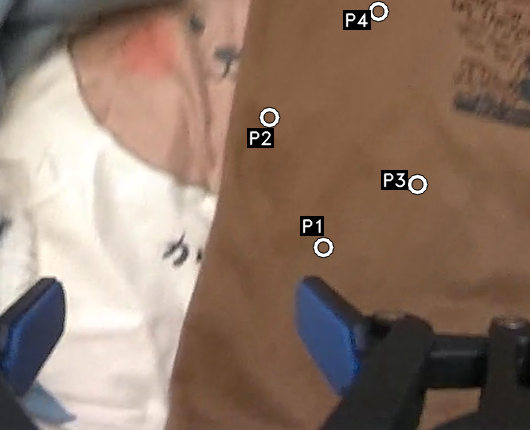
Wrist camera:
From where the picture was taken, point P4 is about 0.339 metres away.
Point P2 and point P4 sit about 0.111 metres from each other.
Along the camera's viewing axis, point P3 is 0.330 metres out.
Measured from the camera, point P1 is 0.308 metres away.
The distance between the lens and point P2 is 0.308 metres.
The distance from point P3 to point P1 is 0.074 metres.
